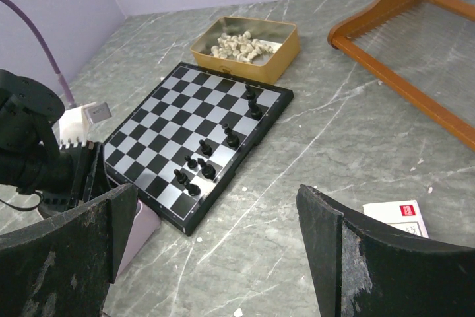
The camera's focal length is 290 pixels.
the board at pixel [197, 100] lateral side relative to the gripper: Left.
the board range from camera: 20.9 inches.
